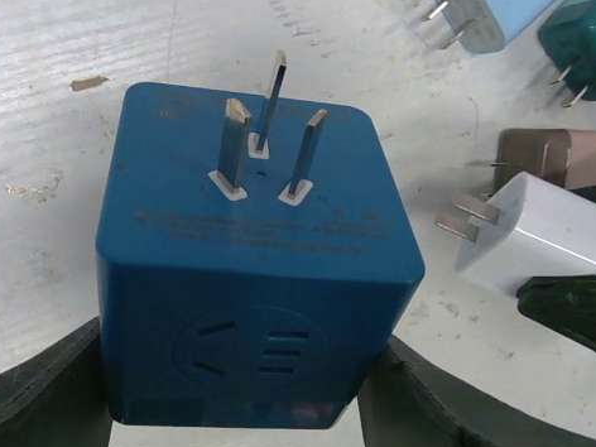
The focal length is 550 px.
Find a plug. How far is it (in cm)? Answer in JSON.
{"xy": [547, 229], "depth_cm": 16.2}
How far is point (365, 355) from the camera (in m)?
0.112
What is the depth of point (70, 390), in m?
0.107
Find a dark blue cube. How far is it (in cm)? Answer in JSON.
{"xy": [255, 260], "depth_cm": 9.4}
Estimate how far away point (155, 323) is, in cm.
10.0
